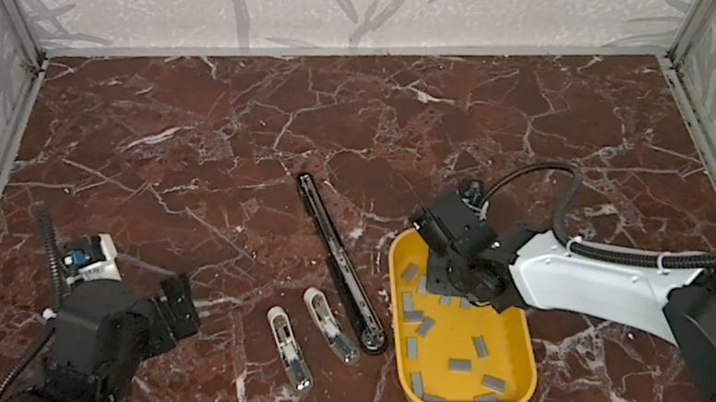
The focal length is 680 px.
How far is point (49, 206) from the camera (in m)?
1.039
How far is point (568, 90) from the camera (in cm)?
119.0
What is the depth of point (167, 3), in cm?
119.6
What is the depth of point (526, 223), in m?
0.705
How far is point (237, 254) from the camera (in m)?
0.986
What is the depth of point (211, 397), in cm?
85.8
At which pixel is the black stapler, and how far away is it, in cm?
(351, 290), 91.7 cm
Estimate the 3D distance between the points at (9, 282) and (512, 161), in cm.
77.4
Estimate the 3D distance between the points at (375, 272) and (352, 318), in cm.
8.2
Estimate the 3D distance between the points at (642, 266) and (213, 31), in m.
0.881
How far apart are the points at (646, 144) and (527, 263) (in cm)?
58.9
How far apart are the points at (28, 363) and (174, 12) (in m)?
0.741
